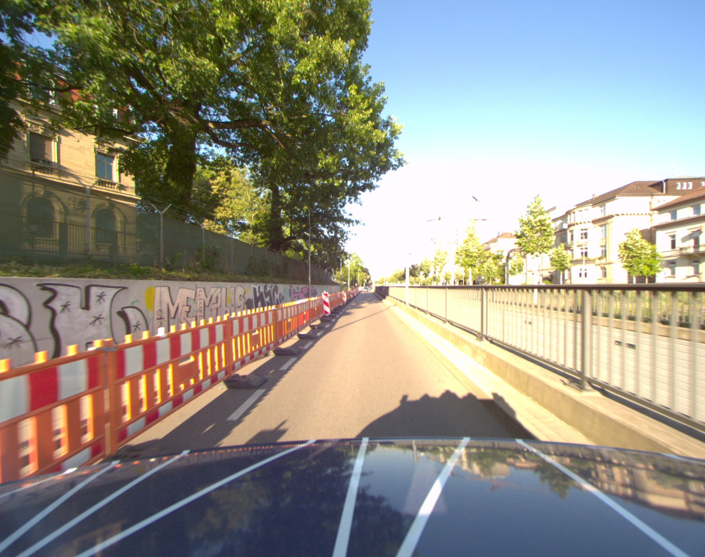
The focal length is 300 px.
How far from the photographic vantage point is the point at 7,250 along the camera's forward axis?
5869 mm

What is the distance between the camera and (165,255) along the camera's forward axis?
10.2 metres

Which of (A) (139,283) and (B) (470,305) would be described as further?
(A) (139,283)

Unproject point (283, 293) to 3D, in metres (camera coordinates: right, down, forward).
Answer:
(-3.93, 0.90, 17.51)

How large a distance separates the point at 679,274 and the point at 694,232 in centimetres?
560

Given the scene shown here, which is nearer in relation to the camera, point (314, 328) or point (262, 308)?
point (314, 328)

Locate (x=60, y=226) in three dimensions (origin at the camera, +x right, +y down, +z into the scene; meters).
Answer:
(-6.33, -1.12, 6.87)

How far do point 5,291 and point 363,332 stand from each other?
838 centimetres

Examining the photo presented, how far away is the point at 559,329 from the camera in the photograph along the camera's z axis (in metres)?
2.97

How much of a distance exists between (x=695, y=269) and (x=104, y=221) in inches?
2270

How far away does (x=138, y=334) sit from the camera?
6.57 metres

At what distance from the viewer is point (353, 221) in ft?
92.0

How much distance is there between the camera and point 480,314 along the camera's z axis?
5205 millimetres

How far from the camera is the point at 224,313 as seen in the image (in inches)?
408

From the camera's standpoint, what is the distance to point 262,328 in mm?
6306

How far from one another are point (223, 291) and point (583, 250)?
216ft

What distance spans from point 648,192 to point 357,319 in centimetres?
6244

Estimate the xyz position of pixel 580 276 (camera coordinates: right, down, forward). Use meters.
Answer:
(47.01, -0.37, 59.08)

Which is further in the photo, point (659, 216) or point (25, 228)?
point (659, 216)

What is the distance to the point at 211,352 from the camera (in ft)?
13.9

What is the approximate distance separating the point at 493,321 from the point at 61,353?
6936 mm

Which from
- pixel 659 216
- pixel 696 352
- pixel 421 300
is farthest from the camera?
pixel 659 216

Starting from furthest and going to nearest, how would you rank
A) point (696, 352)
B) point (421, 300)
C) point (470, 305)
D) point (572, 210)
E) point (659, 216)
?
point (572, 210) → point (659, 216) → point (421, 300) → point (696, 352) → point (470, 305)
